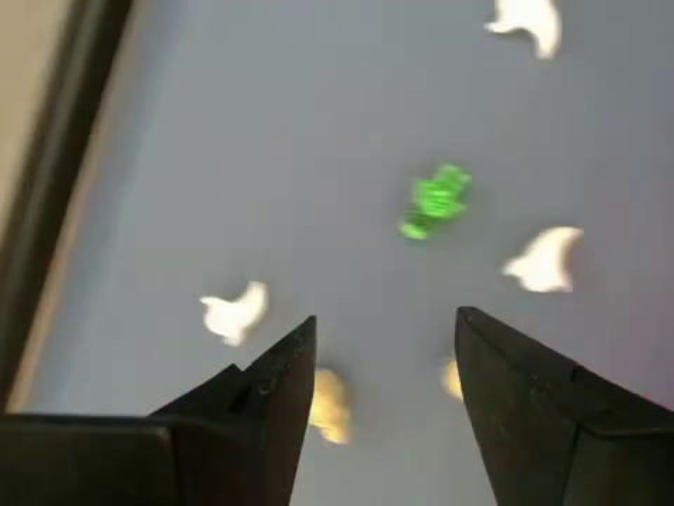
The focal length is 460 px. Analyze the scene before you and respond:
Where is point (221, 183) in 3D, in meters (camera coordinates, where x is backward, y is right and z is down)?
(-0.223, -0.056, -0.034)

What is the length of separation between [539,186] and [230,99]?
0.485ft

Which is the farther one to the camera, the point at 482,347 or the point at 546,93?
the point at 546,93

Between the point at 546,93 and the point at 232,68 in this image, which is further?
the point at 232,68

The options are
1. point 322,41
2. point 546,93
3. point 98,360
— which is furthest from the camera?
point 98,360

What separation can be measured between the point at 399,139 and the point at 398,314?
0.08m

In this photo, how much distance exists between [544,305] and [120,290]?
206 mm

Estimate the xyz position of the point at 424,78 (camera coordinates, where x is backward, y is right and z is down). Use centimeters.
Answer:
(-20.1, 3.9, -7.7)

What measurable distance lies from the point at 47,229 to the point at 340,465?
0.19 metres

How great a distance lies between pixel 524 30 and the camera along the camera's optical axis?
19.1 cm

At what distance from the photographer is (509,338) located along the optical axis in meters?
0.09

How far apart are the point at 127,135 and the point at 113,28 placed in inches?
2.04

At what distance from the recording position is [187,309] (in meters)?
0.23

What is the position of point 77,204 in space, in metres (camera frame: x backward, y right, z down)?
(-0.240, -0.137, -0.026)

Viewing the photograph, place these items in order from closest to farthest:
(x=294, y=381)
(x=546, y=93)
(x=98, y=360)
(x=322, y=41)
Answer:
1. (x=294, y=381)
2. (x=546, y=93)
3. (x=322, y=41)
4. (x=98, y=360)

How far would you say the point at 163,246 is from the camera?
0.755 feet

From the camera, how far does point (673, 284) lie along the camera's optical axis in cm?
18.1

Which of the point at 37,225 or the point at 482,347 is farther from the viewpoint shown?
the point at 37,225

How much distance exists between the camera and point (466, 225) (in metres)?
0.20

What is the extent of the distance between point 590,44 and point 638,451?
19.1cm

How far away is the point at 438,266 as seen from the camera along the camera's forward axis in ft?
0.66

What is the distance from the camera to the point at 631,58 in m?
0.18

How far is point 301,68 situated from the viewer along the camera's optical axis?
0.699 ft
